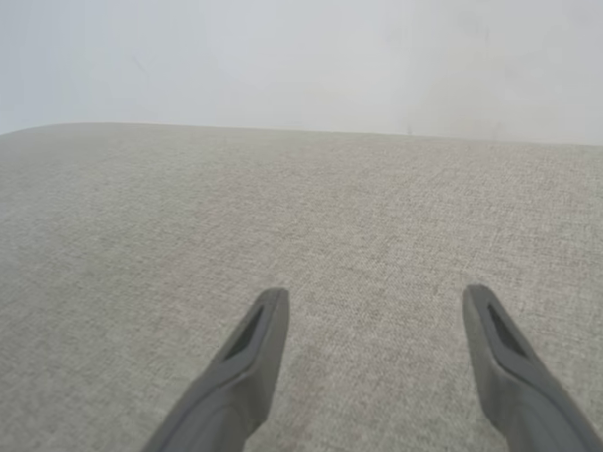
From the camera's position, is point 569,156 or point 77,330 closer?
point 77,330

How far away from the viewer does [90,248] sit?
208mm

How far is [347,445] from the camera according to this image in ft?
0.325

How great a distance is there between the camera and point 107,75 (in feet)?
2.464

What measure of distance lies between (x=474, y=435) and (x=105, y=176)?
25.6 cm

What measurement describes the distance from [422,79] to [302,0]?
164 mm

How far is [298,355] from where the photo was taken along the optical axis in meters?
0.127

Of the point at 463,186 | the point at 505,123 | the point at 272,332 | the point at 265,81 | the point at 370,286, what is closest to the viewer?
the point at 272,332

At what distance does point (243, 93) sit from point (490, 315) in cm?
60.2

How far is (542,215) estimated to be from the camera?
0.165 metres

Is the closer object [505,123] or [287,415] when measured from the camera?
[287,415]

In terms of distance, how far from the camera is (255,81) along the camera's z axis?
619 millimetres

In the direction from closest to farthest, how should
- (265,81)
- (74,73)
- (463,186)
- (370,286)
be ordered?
1. (370,286)
2. (463,186)
3. (265,81)
4. (74,73)

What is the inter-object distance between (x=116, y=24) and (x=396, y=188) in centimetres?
63.3

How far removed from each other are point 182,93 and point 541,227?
63.0 centimetres

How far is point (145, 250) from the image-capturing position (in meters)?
0.197

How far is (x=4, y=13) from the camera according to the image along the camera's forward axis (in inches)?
31.07

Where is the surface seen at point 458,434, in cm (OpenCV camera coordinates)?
(3.6, 4.8, 9.4)

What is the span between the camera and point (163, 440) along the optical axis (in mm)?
71

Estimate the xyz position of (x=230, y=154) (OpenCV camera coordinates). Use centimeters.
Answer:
(-4.1, -4.2, 28.0)

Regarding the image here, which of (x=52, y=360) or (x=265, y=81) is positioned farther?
(x=265, y=81)

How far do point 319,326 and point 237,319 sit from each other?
0.028 meters

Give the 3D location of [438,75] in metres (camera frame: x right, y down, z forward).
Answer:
(0.143, -0.159, 0.454)
